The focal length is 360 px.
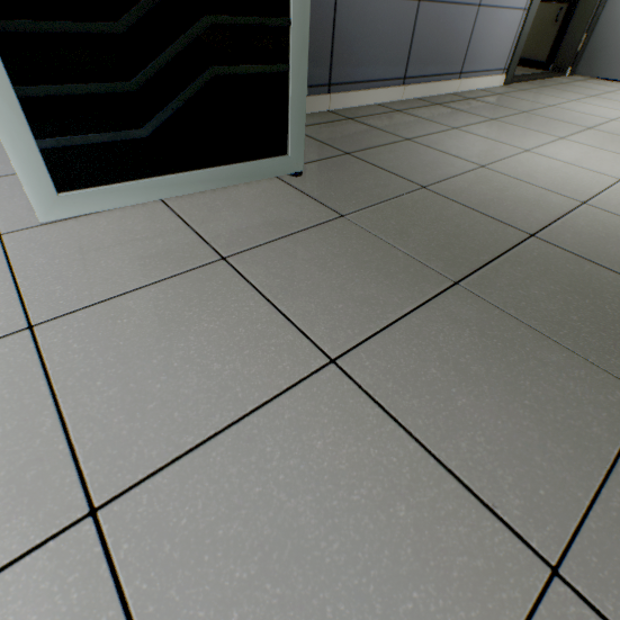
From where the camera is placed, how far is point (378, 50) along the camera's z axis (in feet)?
8.29

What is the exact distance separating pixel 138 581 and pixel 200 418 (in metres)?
0.25

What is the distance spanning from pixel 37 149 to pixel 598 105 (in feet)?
14.3

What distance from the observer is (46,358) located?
31.1 inches

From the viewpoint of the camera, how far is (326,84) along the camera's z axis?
7.95 feet

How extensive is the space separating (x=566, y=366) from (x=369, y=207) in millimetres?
863

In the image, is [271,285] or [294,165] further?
[294,165]

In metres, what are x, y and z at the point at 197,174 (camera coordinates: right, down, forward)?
(-0.43, -0.52, 1.36)

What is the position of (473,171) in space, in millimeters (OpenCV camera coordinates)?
(821, -699, 1773)

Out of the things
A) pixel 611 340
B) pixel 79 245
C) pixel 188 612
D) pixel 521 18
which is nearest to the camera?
pixel 188 612

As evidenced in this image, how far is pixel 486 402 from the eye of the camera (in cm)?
76

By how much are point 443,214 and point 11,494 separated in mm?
1455

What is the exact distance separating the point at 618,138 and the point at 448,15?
1.59m

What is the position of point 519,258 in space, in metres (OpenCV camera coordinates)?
(0.70, -0.18, 1.19)

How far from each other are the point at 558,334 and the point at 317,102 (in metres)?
2.20

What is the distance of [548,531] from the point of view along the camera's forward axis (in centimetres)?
59

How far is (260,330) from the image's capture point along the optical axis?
0.88 m

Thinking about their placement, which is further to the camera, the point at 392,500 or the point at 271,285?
the point at 271,285

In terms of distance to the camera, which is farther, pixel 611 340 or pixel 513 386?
pixel 611 340

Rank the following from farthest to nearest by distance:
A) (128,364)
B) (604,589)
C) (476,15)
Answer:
(476,15)
(128,364)
(604,589)

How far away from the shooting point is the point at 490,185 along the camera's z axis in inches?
65.1

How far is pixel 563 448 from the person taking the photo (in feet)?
2.27

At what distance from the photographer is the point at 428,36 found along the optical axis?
2749 millimetres
